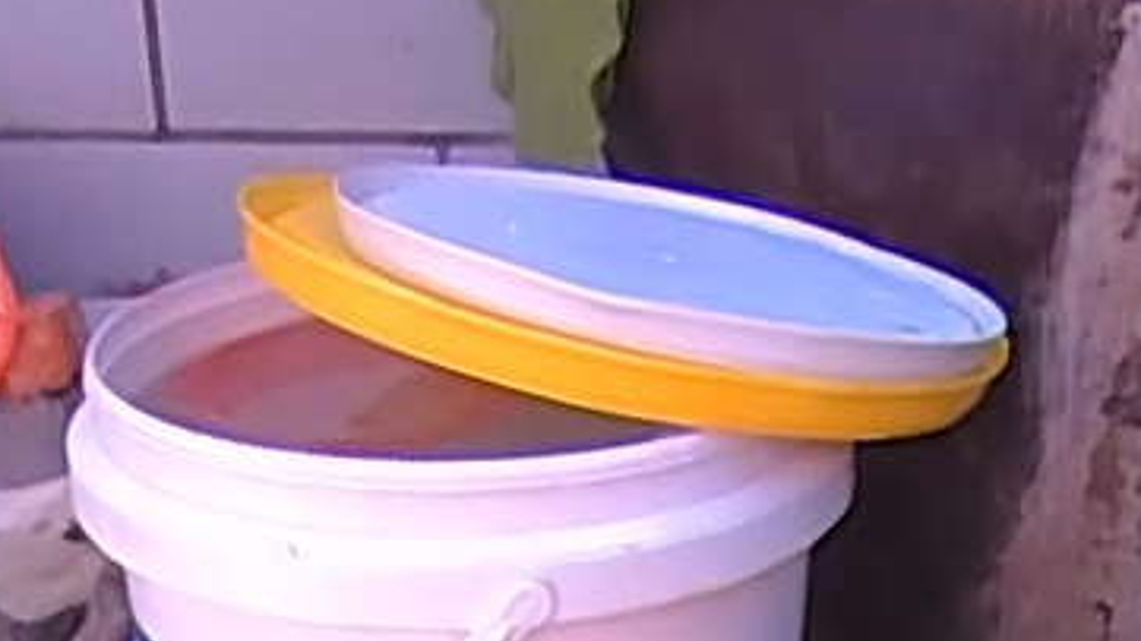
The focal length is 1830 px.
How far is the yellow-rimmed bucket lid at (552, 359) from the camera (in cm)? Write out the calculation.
Opposite edges: (242, 242), (965, 415)
Actual size ≈ 29.2 cm
Size in the image = √((965 − 242)² + (415 − 242)²) = 743 px
Depth = focal length × actual size ÷ size in the image = 1830 × 29.2 ÷ 743 = 71.9 cm
